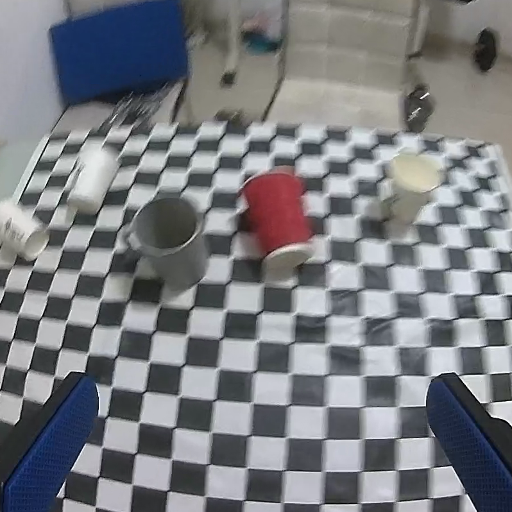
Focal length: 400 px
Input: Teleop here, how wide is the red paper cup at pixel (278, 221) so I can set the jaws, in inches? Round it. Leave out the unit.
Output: 3
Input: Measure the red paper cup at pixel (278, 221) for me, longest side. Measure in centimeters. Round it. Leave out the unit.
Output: 14
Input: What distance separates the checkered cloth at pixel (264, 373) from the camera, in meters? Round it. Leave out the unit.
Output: 0.47
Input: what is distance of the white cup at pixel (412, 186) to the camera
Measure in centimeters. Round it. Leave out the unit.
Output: 50
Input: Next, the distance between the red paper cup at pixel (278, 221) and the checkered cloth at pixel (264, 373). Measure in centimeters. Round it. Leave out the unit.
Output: 19
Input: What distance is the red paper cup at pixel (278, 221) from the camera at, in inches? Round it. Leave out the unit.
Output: 19
